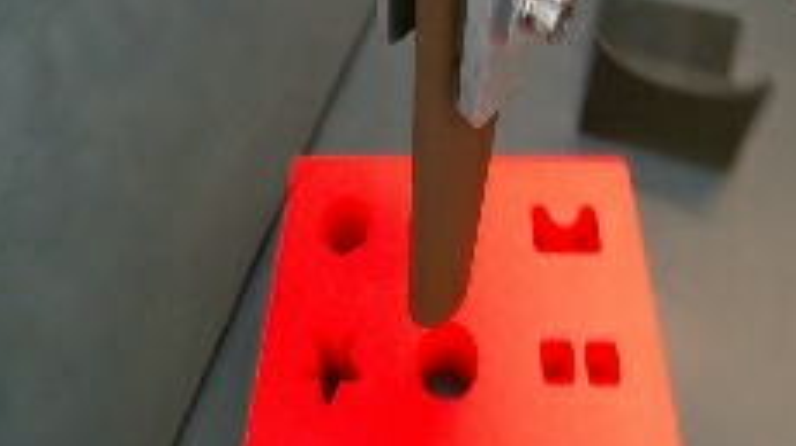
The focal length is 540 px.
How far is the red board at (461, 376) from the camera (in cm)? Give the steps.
Actual size ≈ 22.6 cm
Edges: (261, 376), (666, 376)
Size in pixels = 666 − 261 = 405 px
Depth = focal length × actual size ÷ size in pixels = 540 × 22.6 ÷ 405 = 30.1 cm
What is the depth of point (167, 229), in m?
0.356
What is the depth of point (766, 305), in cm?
36.7
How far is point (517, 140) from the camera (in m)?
0.449
